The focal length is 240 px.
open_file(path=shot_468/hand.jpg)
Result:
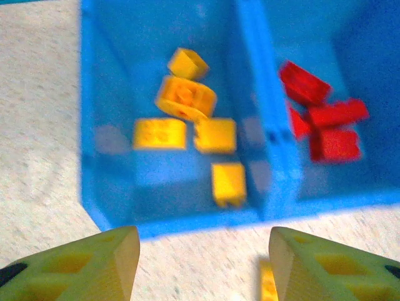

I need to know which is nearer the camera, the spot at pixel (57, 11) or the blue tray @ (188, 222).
the blue tray @ (188, 222)

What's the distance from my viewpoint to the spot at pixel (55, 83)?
32.2 cm

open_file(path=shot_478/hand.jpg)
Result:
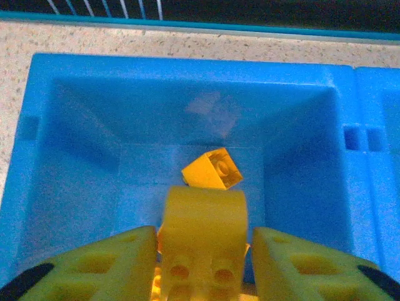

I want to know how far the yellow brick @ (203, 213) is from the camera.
8.9 cm

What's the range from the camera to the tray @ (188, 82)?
11.1 cm

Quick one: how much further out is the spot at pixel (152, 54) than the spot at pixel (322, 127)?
11.9 cm

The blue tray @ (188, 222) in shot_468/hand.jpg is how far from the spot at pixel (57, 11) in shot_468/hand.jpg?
35.7 cm

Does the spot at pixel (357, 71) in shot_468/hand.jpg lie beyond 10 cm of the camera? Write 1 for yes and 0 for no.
1

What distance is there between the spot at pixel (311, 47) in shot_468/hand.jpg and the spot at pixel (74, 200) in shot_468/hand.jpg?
35.9 cm

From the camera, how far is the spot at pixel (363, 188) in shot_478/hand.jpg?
10.1 cm

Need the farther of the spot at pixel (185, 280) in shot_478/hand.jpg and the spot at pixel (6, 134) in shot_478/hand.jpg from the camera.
the spot at pixel (6, 134) in shot_478/hand.jpg

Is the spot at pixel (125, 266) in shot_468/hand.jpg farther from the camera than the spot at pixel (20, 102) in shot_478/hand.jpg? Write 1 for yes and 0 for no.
0

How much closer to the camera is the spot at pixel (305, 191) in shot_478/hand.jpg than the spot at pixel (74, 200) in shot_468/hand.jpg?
14.8 cm

